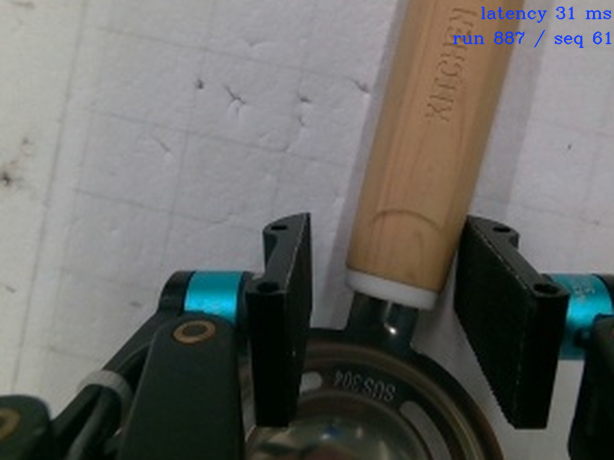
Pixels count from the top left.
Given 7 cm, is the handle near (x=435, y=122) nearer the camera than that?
no
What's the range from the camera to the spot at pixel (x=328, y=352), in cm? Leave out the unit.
8.6
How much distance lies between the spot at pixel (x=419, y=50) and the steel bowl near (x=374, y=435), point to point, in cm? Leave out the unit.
7.4
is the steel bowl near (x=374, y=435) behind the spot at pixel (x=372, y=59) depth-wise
no
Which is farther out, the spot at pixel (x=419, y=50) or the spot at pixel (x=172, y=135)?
spot at pixel (x=172, y=135)
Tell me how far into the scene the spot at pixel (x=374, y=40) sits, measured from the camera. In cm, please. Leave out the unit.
10.9
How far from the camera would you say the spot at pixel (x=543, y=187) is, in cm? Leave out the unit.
10.6
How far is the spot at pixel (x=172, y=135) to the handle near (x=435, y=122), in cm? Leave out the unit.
6.2
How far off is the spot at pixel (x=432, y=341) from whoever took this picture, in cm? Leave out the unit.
11.0
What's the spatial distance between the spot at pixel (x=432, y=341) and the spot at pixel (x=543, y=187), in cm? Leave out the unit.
4.5
